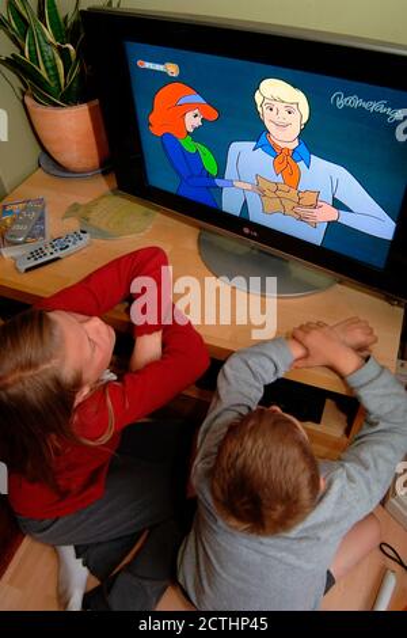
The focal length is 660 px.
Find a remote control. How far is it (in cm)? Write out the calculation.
Pixel: (53, 250)
Edges: (16, 266), (88, 235)
Span in the image = √((88 − 16)² + (266 − 235)²) = 78 px
Real span ≈ 16.7 cm
Distance from the camera = focal length × real span / span in the image = 660 × 16.7 / 78 = 141.3 cm
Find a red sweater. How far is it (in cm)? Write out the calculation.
Pixel: (122, 392)
Edges: (60, 515), (163, 251)
Span in the image = √((163 − 60)² + (515 − 251)²) = 283 px
Real span ≈ 55.0 cm
Distance from the camera = focal length × real span / span in the image = 660 × 55.0 / 283 = 128.3 cm
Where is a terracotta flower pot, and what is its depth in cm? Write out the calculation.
Pixel: (71, 133)
Edges: (25, 98), (106, 159)
Span in the image = √((106 − 25)² + (159 − 98)²) = 101 px
Real span ≈ 23.2 cm
Distance from the camera = focal length × real span / span in the image = 660 × 23.2 / 101 = 151.6 cm
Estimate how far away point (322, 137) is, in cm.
112.5
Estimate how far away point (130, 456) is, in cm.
146.6
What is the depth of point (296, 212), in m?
1.262
